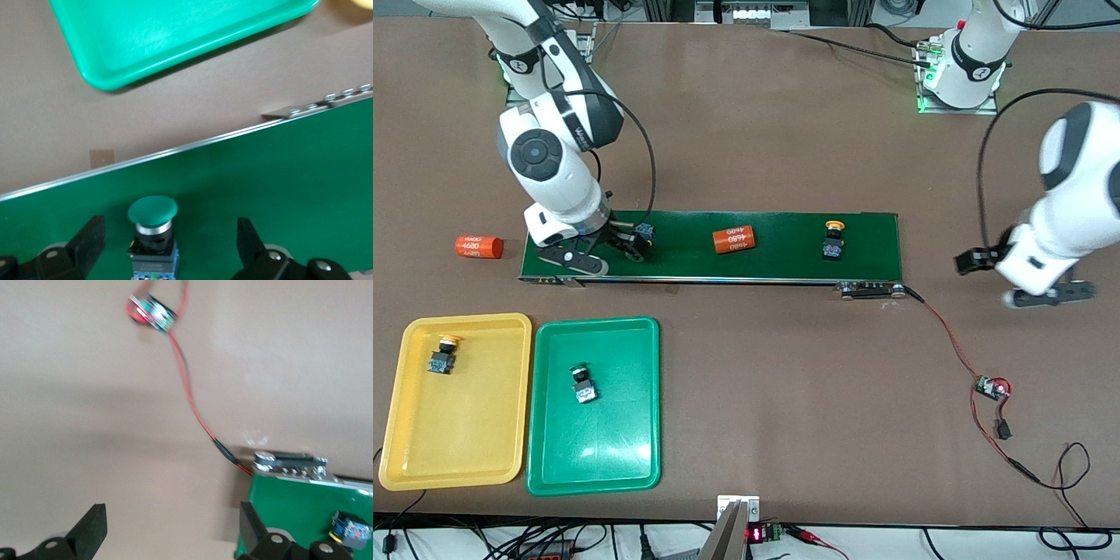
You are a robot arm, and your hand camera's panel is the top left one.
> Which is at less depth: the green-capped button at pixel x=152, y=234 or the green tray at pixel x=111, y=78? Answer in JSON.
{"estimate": "green-capped button"}
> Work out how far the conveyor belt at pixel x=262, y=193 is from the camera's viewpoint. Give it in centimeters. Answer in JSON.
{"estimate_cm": 19.2}
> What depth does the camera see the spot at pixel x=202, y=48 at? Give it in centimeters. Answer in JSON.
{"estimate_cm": 21.8}
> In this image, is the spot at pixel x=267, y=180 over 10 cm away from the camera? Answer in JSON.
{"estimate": true}
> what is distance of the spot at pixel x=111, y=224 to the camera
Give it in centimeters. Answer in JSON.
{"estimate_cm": 20.0}
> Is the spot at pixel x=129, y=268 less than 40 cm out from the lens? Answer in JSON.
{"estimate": true}
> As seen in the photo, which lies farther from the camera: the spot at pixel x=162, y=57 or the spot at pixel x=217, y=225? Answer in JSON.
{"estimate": "spot at pixel x=162, y=57"}
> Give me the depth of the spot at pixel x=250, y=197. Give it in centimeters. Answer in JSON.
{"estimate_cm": 19.3}
